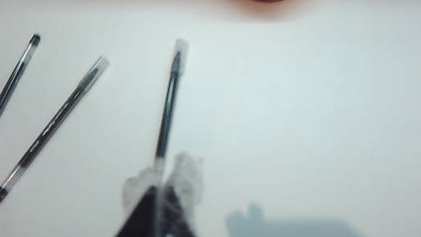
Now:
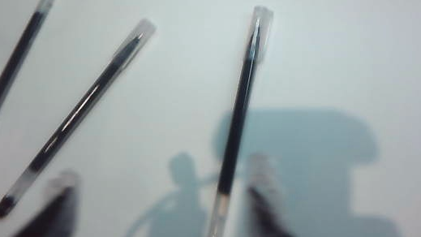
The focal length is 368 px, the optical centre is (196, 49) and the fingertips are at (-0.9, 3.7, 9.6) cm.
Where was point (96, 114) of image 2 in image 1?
[68, 123]
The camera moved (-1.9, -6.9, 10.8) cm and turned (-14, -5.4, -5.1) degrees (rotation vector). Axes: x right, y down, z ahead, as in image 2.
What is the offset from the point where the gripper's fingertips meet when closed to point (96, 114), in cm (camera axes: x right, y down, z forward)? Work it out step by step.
Same point in image 1: (68, 123)
Lens distortion: small
Without the rotation = (68, 123) rotated by (14, 5.4, 5.1) degrees = (106, 22)
Shift in y = 22 - 114 = -92 px
Pixels from centre = 22 - 49 = -27 px
Depth = (focal length · move down - pixels from centre · move ahead) / shift = (368 · (-6.9) - (-27) · 10.8) / (-92) = (-2539.2 - (-291.6)) / (-92) = -2247.6 / (-92) = 24.4 cm
Right of the camera = (x - centre x) · depth / focal length = (96 - 196) · 24.4 / 368 = -6.6 cm
Down from the camera = (y - centre y) · depth / focal length = (114 - 49) · 24.4 / 368 = 4.3 cm
From the fingertips = (right, down, depth) - fingertips = (-6.6, 4.3, 24.4) - (-0.9, 3.7, 9.6) = (-5.7, 0.6, 14.8) cm
Would closing now pinch that exact spot? no
